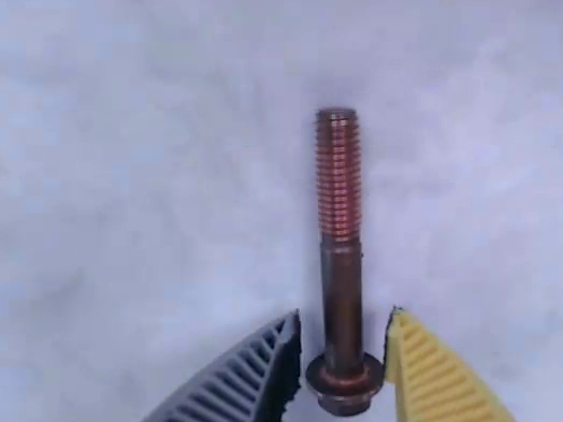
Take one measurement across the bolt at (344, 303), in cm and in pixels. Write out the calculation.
Actual size ≈ 7.6 cm
Opposite edges: (344, 108), (344, 417)
Size in the image = 417 - 108 = 309 px
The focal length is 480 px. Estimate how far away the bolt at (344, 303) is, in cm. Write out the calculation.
Depth = focal length * actual size / size in the image = 480 * 7.6 / 309 = 11.8 cm
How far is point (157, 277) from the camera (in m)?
0.122
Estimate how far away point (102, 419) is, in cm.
13.9
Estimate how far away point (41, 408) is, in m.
0.135
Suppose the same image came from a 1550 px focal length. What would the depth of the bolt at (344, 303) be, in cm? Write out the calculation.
Depth = focal length * actual size / size in the image = 1550 * 7.6 / 309 = 38.1 cm
